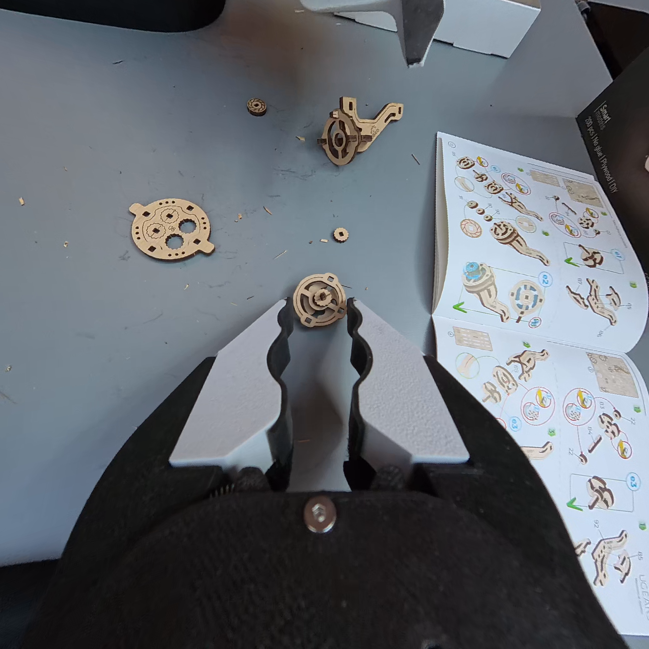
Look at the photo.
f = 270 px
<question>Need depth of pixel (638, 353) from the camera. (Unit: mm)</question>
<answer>188</answer>
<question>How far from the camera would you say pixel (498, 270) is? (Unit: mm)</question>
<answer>169</answer>
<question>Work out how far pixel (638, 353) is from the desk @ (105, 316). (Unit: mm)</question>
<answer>335</answer>
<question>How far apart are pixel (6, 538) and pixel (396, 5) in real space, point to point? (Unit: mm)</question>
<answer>272</answer>
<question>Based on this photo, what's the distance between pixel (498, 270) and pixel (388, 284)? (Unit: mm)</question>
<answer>68</answer>
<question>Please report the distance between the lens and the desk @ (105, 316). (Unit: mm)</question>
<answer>141</answer>
